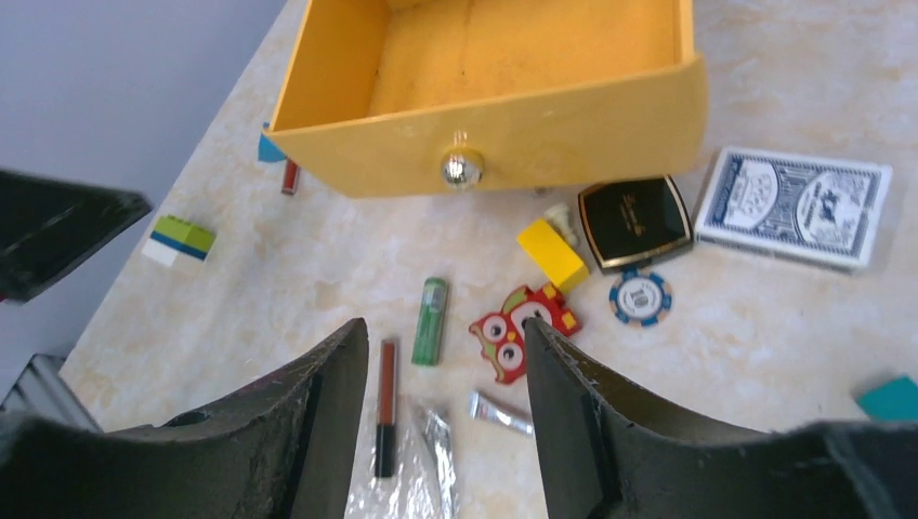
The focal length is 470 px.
Looking at the gripper, is the poker chip located at <642, 291> off to its left or its right?

right

how far ahead of the gripper tips is the red owl toy located at <498, 332> along its axis

9.6 cm

In the left-right direction, how far is the red owl toy located at <498, 332> from the fingers?

right by 3.2 cm

Is the yellow block located at <552, 254> positioned less than 11 cm from the arm's fingertips? (yes/no)

no

Looking at this frame, how far are the fingertips from the blue block located at <890, 402>?

24.8 cm

How far is it from the fingertips to the slim lip tube located at <390, 351>?

23.7 cm

